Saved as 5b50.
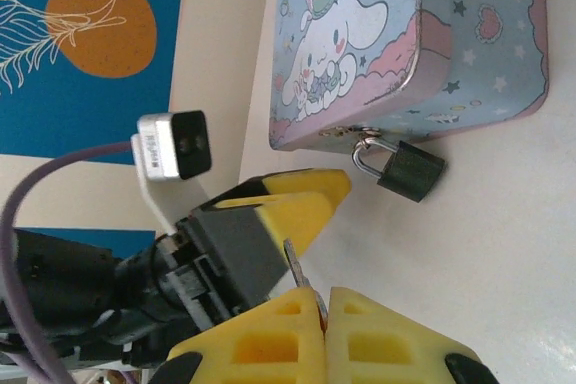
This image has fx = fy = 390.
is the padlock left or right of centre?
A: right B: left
A
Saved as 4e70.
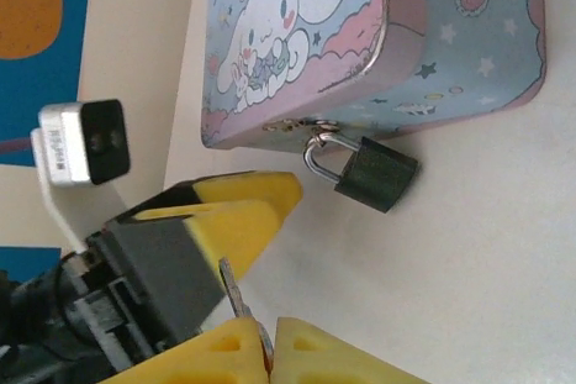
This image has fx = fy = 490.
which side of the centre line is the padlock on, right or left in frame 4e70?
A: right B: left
A
